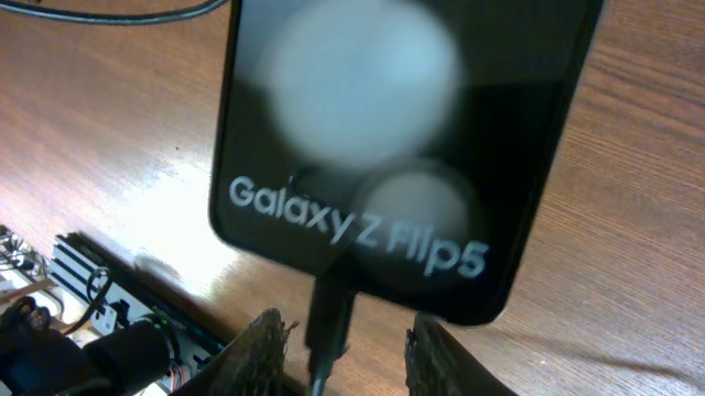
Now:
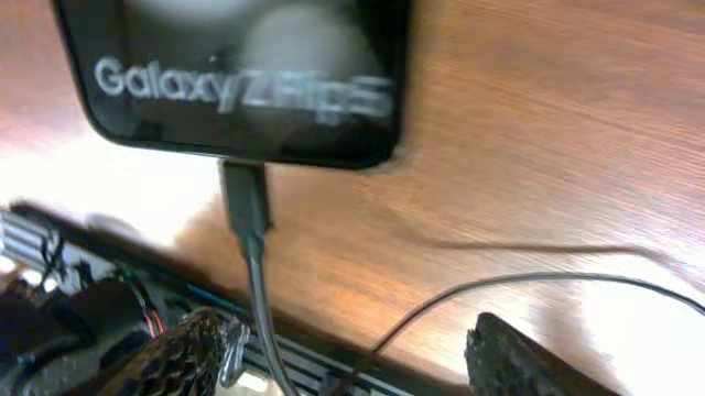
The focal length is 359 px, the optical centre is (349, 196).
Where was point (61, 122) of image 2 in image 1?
[140, 170]
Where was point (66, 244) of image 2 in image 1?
[112, 284]
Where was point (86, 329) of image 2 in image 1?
[117, 374]
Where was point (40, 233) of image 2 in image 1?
[89, 266]
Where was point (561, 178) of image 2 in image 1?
[620, 303]
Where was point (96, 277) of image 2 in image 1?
[132, 320]
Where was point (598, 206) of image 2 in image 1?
[660, 338]
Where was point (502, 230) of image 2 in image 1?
[555, 345]
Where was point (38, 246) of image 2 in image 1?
[84, 279]
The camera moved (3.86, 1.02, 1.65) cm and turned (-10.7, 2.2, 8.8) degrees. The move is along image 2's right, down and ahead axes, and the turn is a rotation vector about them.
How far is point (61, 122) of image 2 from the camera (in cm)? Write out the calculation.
Same point in image 1: (140, 170)
Lens distortion: small
Corrected for the turn = (140, 170) rotated by (10.7, -2.2, -8.8) degrees = (109, 135)
Disparity in x = 109 - 61 = 48 px
Pixels from centre = 109 - 349 = -240 px
Depth = (focal length × move right - pixels from centre × move ahead) / disparity = (359 × 3.86 - (-240) × 1.65) / 48 = (1385.74 - (-396)) / 48 = 1781.74 / 48 = 37.1 cm
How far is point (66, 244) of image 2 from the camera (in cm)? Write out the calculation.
Same point in image 1: (112, 284)
Lens distortion: small
Corrected for the turn = (112, 284) rotated by (10.7, -2.2, -8.8) degrees = (112, 252)
Disparity in x = 112 - 66 = 46 px
Pixels from centre = 112 - 349 = -237 px
Depth = (focal length × move right - pixels from centre × move ahead) / disparity = (359 × 3.86 - (-237) × 1.65) / 46 = (1385.74 - (-391.05)) / 46 = 1776.79 / 46 = 38.6 cm
